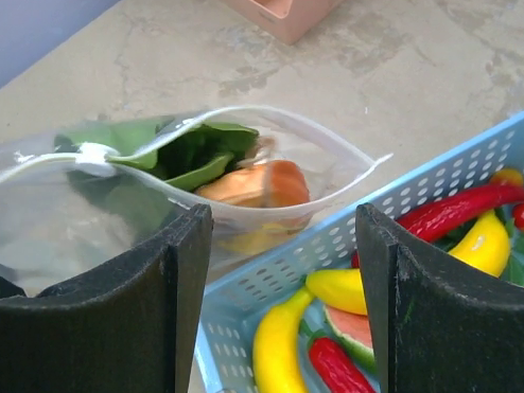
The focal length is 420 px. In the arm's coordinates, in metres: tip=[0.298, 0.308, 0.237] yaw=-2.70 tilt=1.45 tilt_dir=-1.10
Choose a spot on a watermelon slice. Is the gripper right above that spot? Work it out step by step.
Watermelon slice: at (350, 326)
Spot straight below the gripper: (342, 322)
Error right in the picture ≈ 0.005 m
Error up in the picture ≈ -0.003 m
Picture right, in the arm's axes = (cos(yaw), sin(yaw)) = (cos(-2.70), sin(-2.70)) = (-0.904, -0.427)
Picture up, in the arm's axes = (-sin(yaw), cos(yaw)) = (0.427, -0.904)
Move = error right × picture right + error up × picture up = 0.005 × (-0.904, -0.427) + (-0.003) × (0.427, -0.904) = (-0.006, 0.001) m
Target = tip + move = (0.298, 0.308) + (-0.006, 0.001) = (0.292, 0.309) m
Distance to move = √((-0.006)² + 0.001²) = 0.006 m
Lined up (within 0.02 m)? 0.006 < 0.02, so yes
